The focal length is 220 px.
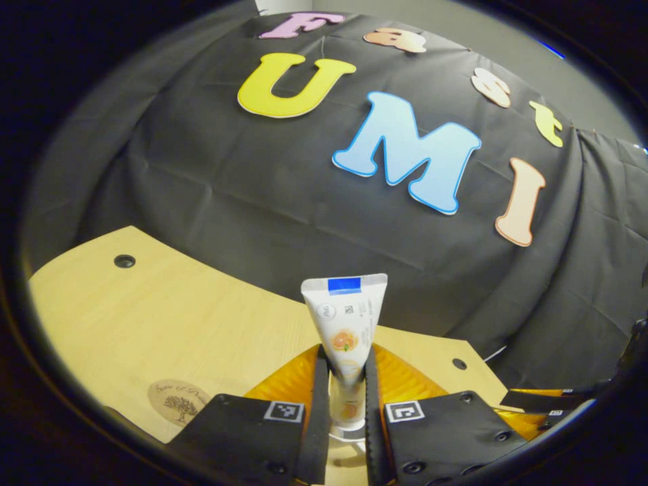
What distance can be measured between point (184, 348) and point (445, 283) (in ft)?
2.47

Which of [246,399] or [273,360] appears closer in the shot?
[246,399]

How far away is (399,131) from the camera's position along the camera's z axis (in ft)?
1.84

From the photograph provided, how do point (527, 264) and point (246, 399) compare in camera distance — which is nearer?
point (246, 399)

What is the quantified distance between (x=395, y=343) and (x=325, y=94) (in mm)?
894

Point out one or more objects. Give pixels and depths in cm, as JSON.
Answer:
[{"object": "toothpaste", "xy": [345, 324], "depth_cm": 9.8}]

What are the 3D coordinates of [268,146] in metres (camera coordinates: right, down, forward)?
(-0.182, -0.341, 0.604)

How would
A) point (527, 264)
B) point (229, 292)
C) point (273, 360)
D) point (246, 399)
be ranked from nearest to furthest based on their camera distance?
point (246, 399) < point (273, 360) < point (229, 292) < point (527, 264)

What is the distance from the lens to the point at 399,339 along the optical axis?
0.52 metres

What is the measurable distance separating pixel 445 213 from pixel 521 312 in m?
0.69

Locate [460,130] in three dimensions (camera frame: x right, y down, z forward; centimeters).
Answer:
(44.4, -44.1, 53.0)

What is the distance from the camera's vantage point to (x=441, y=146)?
553mm

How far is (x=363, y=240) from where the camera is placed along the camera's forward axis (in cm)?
63.8

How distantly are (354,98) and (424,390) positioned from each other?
0.79 meters

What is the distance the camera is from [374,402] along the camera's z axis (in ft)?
0.22

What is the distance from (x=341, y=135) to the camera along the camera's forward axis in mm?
586

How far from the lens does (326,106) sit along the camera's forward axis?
0.57 m

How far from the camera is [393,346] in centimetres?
48.1
